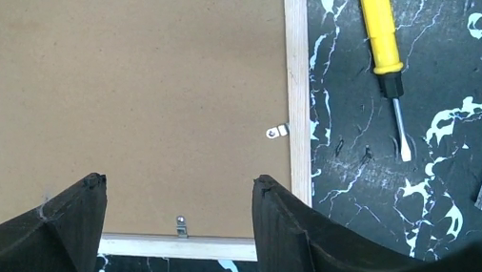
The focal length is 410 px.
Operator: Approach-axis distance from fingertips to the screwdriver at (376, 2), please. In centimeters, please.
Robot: 16.0
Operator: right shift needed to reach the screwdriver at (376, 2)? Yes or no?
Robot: Yes
